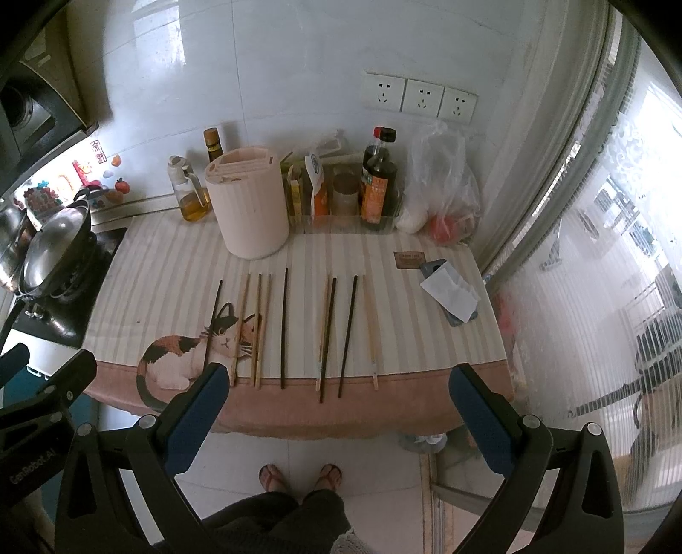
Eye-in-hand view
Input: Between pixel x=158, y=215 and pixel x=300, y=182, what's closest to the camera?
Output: Of pixel x=158, y=215 and pixel x=300, y=182, the one in front from the camera's view is pixel x=300, y=182.
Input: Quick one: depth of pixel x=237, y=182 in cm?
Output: Looking through the camera, pixel x=237, y=182 is about 38.0 centimetres away.
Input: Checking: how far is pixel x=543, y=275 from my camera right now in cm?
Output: Measured from the camera, pixel x=543, y=275 is 47.2 centimetres away.
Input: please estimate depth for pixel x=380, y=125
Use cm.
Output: Pixel x=380, y=125 has a depth from the camera of 50.0 centimetres.
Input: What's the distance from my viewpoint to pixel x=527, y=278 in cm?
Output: Pixel x=527, y=278 is at a depth of 52.6 centimetres.
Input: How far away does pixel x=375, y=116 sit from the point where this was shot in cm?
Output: From where the picture was taken, pixel x=375, y=116 is about 48.0 centimetres away.
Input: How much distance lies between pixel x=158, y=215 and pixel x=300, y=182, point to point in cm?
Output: The segment joining pixel x=158, y=215 and pixel x=300, y=182 has a length of 46.0 centimetres.
